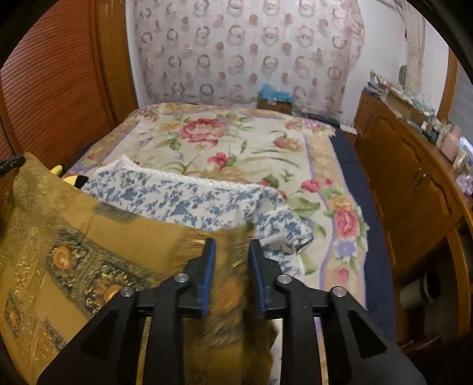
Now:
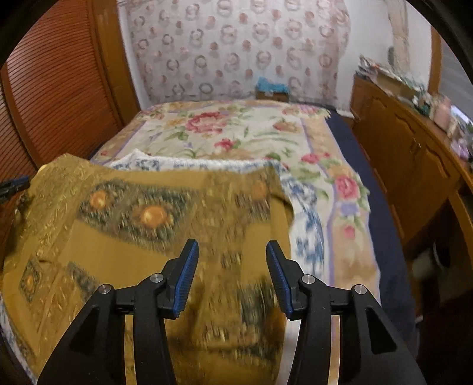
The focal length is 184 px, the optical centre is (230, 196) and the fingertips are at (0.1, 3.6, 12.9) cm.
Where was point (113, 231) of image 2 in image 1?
[78, 303]
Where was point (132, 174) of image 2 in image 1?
[98, 223]
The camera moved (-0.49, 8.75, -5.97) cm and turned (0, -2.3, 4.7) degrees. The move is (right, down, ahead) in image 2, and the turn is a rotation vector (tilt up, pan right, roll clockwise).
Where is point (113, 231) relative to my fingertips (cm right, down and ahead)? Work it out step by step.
Same point in image 1: (78, 303)
Lens distortion: too large to triangulate
Depth by eye ≈ 19.8 cm
Right of the camera ≈ -15.1 cm
Down from the camera ≈ 4.5 cm
Offset = (right, down, depth) - fingertips = (-15.1, 4.5, 19.8) - (0.1, 3.6, 12.9) = (-15.2, 0.9, 6.9) cm
Would closing now pinch that exact spot? no
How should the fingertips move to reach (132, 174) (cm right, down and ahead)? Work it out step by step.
Same point in image 1: (98, 223)
Lens distortion: too large to triangulate
Depth by eye ≈ 26.5 cm
Right of the camera ≈ -15.9 cm
Down from the camera ≈ -3.5 cm
Offset = (right, down, depth) - fingertips = (-15.9, -3.5, 26.5) - (0.1, 3.6, 12.9) = (-16.0, -7.1, 13.6) cm
Would closing now pinch that exact spot? no
